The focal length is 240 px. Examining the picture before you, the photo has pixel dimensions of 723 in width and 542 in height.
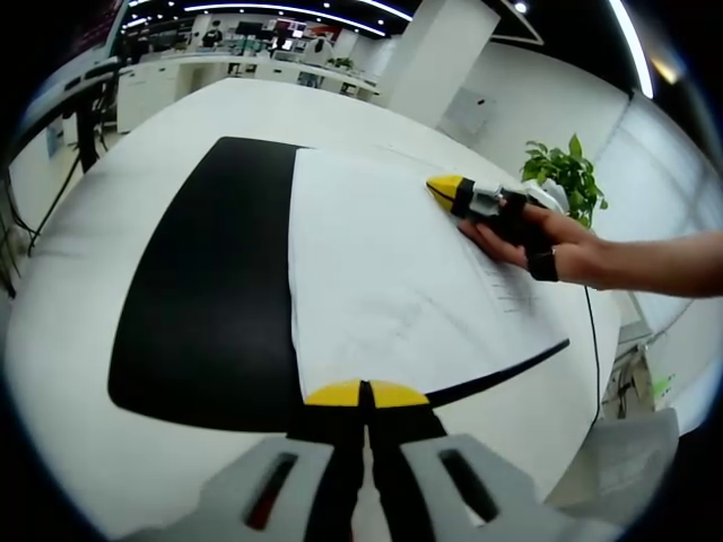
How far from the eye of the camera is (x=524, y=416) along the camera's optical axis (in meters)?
0.145

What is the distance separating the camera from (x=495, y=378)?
16.1 centimetres

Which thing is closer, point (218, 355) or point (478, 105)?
point (218, 355)

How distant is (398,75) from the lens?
6.647ft

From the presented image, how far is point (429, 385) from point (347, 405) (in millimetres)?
72

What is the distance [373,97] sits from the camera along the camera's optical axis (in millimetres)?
2507

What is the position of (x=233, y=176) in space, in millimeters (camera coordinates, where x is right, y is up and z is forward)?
(-130, 94, 197)

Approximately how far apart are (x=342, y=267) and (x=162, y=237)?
141mm

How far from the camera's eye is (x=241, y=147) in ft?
0.782

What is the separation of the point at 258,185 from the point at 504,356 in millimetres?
272

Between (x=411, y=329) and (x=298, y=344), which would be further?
(x=411, y=329)

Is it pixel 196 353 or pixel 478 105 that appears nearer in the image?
pixel 196 353

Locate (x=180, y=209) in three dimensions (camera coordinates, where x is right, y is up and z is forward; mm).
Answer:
(-151, 51, 148)

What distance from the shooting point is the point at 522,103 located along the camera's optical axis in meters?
1.875

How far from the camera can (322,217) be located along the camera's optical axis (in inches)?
7.91

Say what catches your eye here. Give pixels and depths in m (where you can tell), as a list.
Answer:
- folder (205, 295): 0.119 m
- potted plant (559, 168)

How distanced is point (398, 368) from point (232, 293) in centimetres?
11.0

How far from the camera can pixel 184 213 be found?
14.7 cm
